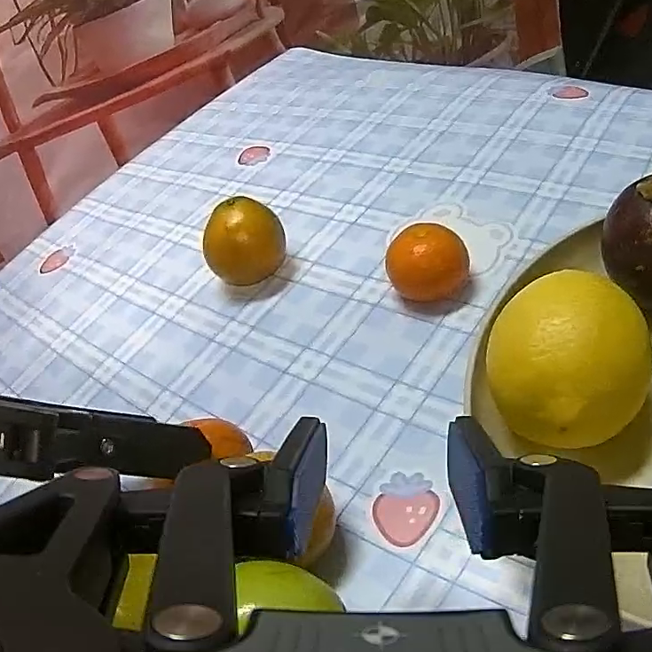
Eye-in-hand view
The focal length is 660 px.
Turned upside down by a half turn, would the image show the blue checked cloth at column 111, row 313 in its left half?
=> no
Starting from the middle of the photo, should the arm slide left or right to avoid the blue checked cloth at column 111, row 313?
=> right
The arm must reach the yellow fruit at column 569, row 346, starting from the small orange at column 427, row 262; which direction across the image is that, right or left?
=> right
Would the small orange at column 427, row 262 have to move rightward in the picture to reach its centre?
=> no
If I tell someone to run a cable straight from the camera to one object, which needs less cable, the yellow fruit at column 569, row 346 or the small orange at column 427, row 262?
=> the yellow fruit
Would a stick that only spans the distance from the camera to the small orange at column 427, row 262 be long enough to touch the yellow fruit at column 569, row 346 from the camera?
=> yes
